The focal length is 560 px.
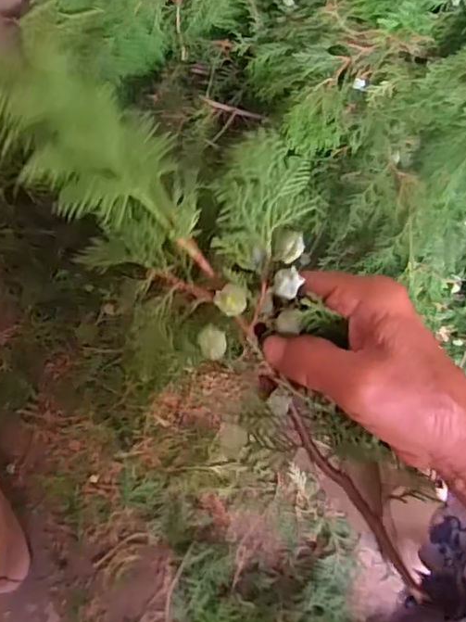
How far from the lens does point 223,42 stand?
635 millimetres

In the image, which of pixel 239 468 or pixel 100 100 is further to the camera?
pixel 239 468

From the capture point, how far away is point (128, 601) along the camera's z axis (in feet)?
2.232

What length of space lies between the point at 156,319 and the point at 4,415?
523 mm

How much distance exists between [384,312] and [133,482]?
0.519 m

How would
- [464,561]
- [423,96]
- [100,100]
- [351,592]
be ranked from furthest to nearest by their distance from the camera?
[351,592]
[423,96]
[464,561]
[100,100]

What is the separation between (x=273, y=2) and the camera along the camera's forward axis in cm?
63.5

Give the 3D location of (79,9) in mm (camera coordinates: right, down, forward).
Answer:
(-178, -349, 618)

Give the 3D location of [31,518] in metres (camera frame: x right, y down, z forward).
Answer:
(-0.249, 0.254, 0.694)

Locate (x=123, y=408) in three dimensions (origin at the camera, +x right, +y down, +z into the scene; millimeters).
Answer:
(-139, 120, 708)

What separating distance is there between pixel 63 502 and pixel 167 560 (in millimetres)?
144

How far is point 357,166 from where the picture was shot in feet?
2.079

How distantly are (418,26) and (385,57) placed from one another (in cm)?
4.3

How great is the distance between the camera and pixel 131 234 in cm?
31.3

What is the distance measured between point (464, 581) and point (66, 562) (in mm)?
478

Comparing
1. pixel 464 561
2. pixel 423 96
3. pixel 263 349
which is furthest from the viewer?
pixel 423 96

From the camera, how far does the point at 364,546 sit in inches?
27.68

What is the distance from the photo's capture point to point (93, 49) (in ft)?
2.055

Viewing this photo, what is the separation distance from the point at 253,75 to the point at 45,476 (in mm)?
537

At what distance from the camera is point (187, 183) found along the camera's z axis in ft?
1.012

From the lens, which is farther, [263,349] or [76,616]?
[76,616]

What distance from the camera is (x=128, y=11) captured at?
62.0cm

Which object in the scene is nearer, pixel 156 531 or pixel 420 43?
pixel 420 43
